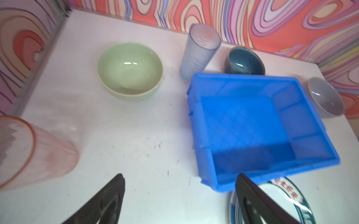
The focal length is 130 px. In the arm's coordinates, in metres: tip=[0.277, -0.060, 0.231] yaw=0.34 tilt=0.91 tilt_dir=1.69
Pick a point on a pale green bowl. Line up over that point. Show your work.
Pale green bowl: at (129, 70)
Where the gripper would land: (152, 174)
Offset right in the picture ≈ -0.089 m
Offset up in the picture ≈ 0.263 m
Picture right, in the arm's axes = (cos(yaw), sin(yaw)) = (cos(0.34), sin(0.34)) = (0.943, 0.333)
Picture up, in the arm's axes = (-sin(yaw), cos(yaw)) = (-0.333, 0.943)
Move = offset right × picture right + offset up × picture up = -0.089 × (0.943, 0.333) + 0.263 × (-0.333, 0.943) = (-0.172, 0.218) m
New position = tip + move = (0.277, -0.060) + (-0.172, 0.218) = (0.105, 0.158) m
Distance to move = √((-0.172)² + 0.218²) = 0.278 m
Lined up before moving (within 0.02 m)? 0.278 ≥ 0.02, so no
